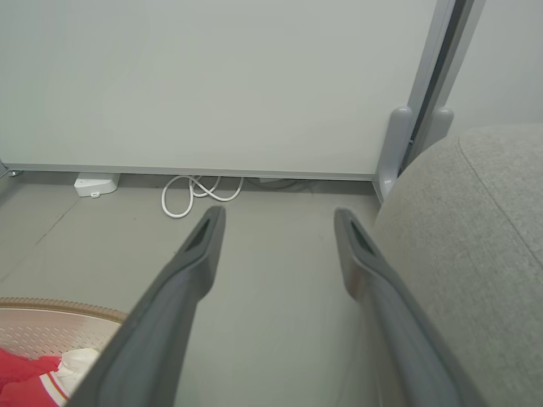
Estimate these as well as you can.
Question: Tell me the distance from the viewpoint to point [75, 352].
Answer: 0.381 meters

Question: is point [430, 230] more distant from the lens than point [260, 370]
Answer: no

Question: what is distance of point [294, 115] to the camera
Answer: 0.547 meters

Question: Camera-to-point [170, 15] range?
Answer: 0.447 meters

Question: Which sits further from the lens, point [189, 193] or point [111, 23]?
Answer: point [189, 193]

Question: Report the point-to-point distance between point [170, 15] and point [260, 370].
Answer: 0.577 meters

